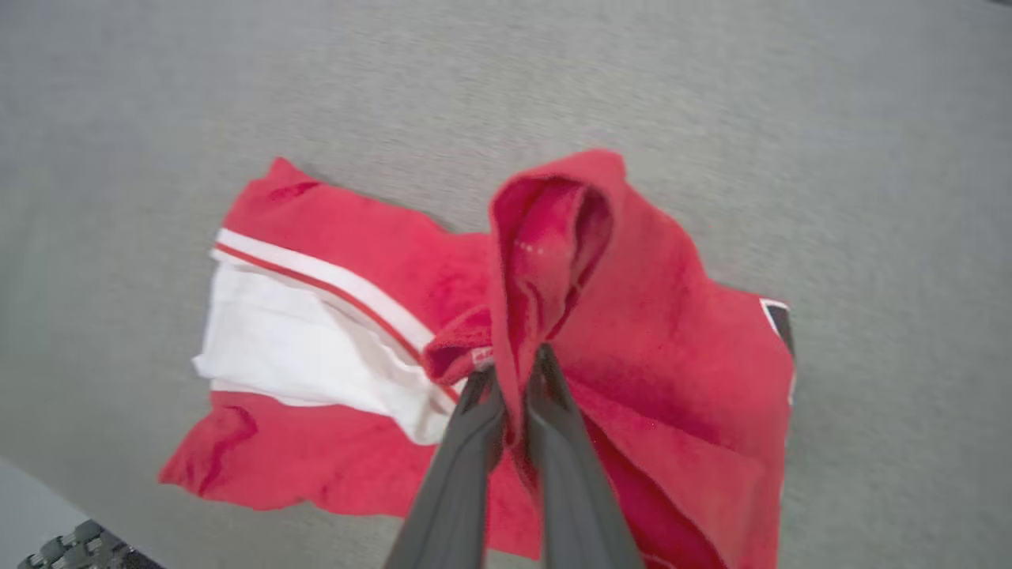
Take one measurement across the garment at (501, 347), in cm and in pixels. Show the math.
True span ≈ 26.2 cm
Opposite edges: (209, 319), (792, 375)
Span in the image = √((792 - 209)² + (375 - 319)²) = 586 px
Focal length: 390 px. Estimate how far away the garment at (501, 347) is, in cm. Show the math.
Distance from the camera = focal length · true span / span in the image = 390 · 26.2 / 586 = 17.4 cm
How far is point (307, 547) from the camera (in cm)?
19.9
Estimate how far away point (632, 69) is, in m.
0.23
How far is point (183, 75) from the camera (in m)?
0.28
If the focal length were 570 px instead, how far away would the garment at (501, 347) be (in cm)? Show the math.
Distance from the camera = focal length · true span / span in the image = 570 · 26.2 / 586 = 25.5 cm
